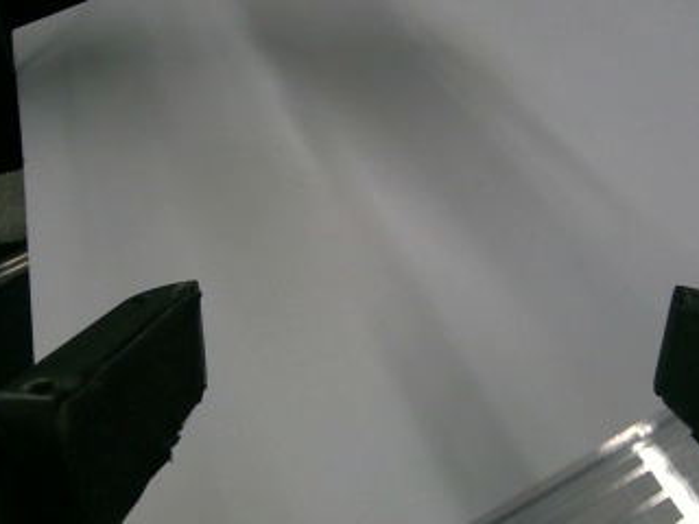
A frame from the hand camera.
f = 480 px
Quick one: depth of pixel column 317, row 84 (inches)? 13.3 in.
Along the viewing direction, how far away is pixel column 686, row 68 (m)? 0.264 m.
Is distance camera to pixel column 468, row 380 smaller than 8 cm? Nope.
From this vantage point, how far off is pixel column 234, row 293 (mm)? 262 mm.
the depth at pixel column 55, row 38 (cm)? 47.1 cm.
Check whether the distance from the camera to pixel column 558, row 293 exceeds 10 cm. Yep.
